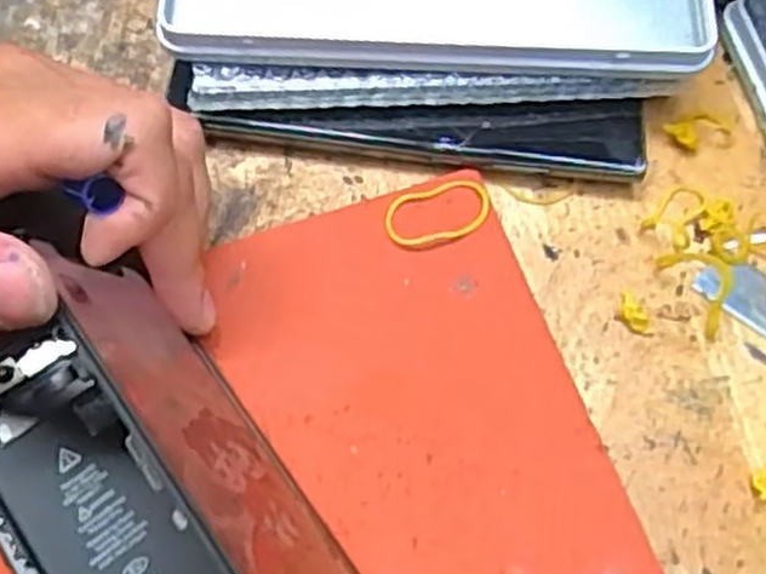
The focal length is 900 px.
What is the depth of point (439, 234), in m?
0.295
